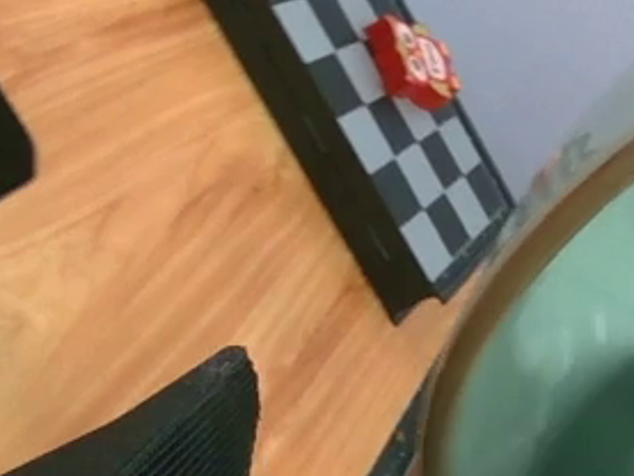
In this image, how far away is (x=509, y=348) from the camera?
9.6 centimetres

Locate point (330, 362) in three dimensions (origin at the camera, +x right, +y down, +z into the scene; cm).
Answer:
(0.9, 6.7, 53.4)

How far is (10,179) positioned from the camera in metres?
0.351

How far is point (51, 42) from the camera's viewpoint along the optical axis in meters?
0.473

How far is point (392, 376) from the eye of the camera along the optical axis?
0.572 metres

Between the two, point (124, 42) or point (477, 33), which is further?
point (477, 33)

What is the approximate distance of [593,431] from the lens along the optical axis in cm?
11.7

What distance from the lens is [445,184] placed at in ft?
2.060

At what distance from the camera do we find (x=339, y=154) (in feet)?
1.863

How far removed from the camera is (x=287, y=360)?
1.667ft

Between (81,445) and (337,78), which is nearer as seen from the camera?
(81,445)

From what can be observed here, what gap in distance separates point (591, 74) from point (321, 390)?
1.126ft

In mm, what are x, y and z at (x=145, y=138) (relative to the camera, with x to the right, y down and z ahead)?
(-80, -48, 495)

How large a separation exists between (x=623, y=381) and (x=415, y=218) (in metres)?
0.468

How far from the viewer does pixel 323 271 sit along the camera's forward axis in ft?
1.836

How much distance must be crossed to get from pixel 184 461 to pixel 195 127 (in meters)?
0.422

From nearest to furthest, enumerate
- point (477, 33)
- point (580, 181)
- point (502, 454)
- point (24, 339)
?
1. point (580, 181)
2. point (502, 454)
3. point (24, 339)
4. point (477, 33)

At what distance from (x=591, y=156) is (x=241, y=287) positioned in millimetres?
427

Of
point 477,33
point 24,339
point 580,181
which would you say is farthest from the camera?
point 477,33

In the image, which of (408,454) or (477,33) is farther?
(477,33)

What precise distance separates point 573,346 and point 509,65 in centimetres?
65.5

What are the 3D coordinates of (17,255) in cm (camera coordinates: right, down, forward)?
(-11.7, 0.7, 41.4)

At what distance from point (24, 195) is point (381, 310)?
23.3cm
